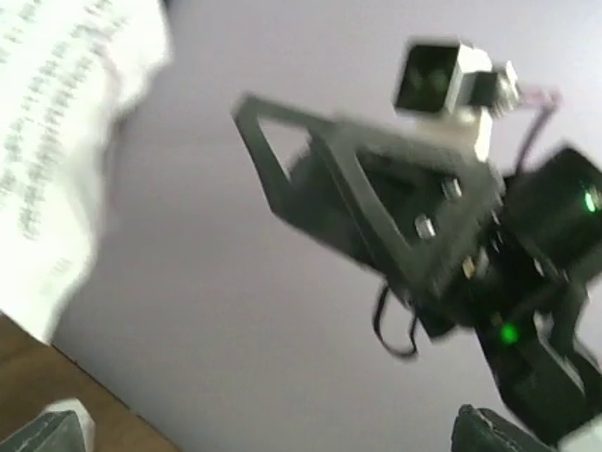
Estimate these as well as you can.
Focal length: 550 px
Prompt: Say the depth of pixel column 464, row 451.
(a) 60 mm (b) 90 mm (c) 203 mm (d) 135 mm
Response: (b) 90 mm

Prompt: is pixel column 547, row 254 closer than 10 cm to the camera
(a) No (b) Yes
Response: (a) No

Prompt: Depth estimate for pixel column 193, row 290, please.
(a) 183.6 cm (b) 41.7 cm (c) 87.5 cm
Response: (c) 87.5 cm

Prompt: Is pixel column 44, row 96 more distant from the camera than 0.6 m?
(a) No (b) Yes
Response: (a) No

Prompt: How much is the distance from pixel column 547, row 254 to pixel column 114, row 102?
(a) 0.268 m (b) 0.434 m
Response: (a) 0.268 m

